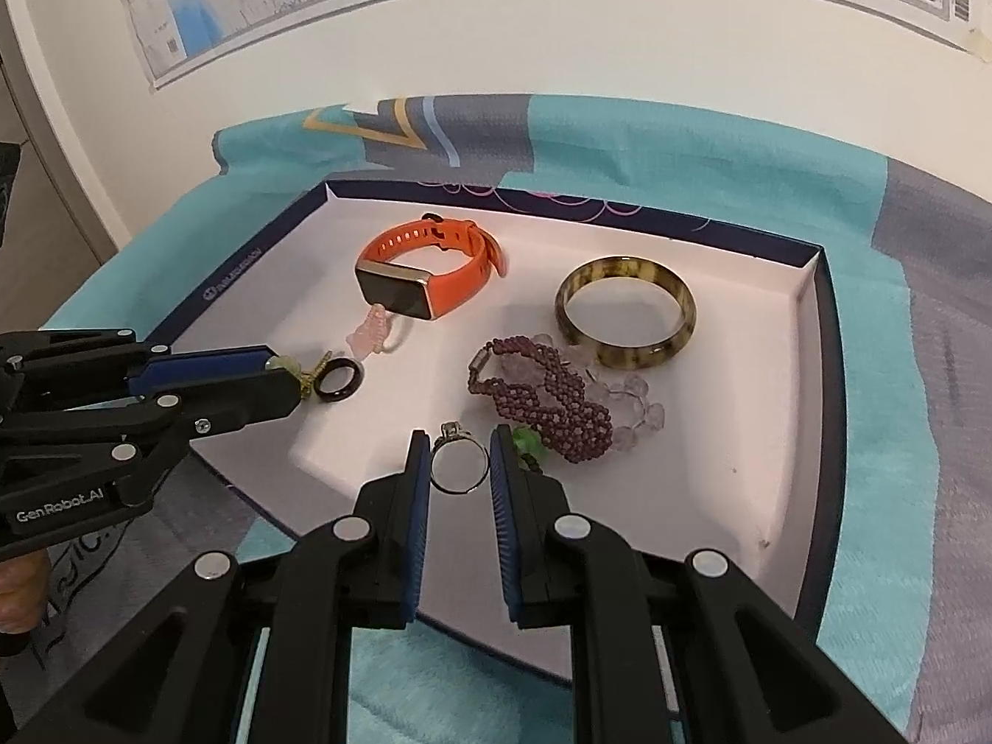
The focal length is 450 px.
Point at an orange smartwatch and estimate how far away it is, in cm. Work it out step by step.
Location: (415, 292)
Endpoints: (364, 298), (490, 235)
Apparent span = sqrt((490 - 364)**2 + (298 - 235)**2) = 141 px
True span ~ 6.8 cm
Depth = focal length * true span / apparent span = 450 * 6.8 / 141 = 21.7 cm
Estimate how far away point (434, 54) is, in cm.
31.1
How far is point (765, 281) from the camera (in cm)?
17.4
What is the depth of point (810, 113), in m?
0.19
